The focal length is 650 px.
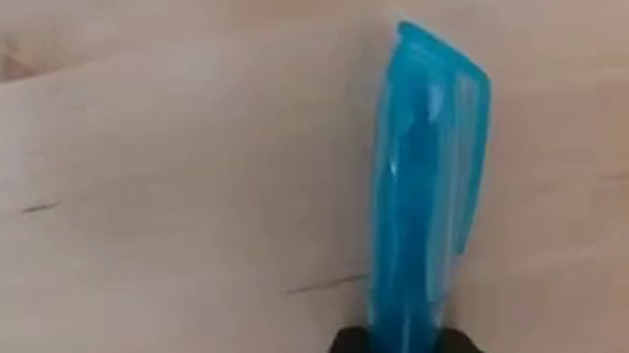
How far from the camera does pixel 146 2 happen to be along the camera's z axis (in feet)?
0.289

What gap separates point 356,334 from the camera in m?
0.102

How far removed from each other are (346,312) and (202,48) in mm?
46

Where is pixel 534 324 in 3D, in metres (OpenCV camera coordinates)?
(0.037, 0.025, 0.104)

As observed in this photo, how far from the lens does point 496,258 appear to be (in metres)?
0.100

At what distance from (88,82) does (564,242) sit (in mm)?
74

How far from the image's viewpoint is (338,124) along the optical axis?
0.305 feet

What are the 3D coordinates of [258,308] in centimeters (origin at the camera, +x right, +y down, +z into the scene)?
(-0.9, 2.1, 10.4)

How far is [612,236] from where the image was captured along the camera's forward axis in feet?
0.320

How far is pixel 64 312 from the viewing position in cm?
10.5

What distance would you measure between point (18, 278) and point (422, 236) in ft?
0.209

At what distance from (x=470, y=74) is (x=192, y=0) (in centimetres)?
3.8

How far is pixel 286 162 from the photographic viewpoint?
9.5 centimetres

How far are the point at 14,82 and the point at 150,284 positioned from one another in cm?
3.5

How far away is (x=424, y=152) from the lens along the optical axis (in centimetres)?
9.0

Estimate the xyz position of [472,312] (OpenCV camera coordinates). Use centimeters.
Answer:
(2.6, 2.2, 10.3)

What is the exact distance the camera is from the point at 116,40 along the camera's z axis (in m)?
0.090
